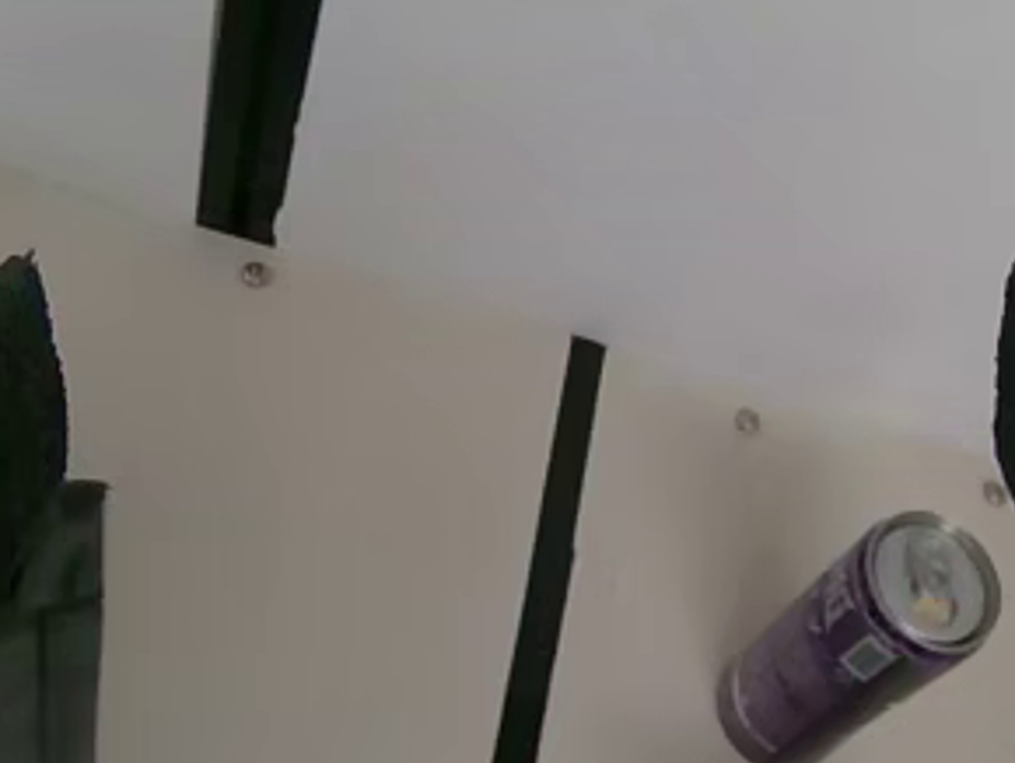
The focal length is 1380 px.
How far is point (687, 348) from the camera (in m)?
0.702
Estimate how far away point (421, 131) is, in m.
0.606
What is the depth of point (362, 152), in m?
0.623
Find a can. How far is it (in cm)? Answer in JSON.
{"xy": [901, 607], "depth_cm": 49.7}
